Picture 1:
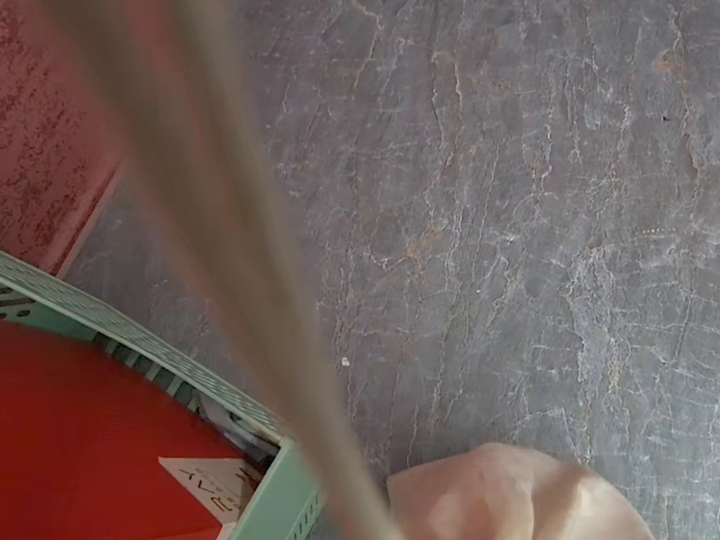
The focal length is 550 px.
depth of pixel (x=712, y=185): 38.1cm
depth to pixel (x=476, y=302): 41.0cm
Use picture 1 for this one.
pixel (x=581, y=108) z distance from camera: 44.4cm
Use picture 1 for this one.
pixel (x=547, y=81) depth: 46.5cm
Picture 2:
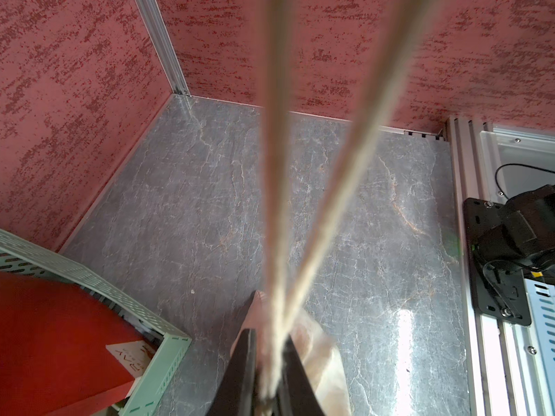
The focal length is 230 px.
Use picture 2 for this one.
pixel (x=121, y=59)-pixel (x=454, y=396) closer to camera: pixel (x=454, y=396)
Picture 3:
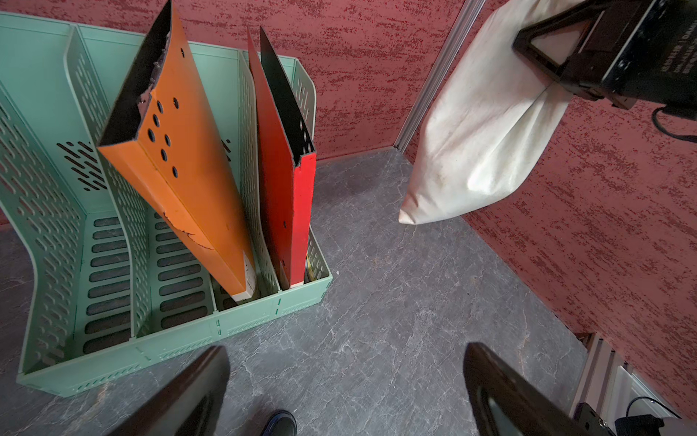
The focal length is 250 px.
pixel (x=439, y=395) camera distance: 41.7cm
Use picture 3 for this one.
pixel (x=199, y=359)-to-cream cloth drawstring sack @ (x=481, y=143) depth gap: 16.6cm
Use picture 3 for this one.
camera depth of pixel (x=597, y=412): 49.0cm
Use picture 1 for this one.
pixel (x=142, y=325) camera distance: 50.3cm
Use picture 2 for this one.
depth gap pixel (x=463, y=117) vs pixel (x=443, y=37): 11.5cm
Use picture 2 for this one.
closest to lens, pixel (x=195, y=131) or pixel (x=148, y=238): pixel (x=148, y=238)
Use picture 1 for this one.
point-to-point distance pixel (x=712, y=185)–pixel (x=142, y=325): 46.7cm
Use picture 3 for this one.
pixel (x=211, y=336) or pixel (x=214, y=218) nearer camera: pixel (x=214, y=218)
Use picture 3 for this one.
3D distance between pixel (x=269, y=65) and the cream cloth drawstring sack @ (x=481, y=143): 23.4cm
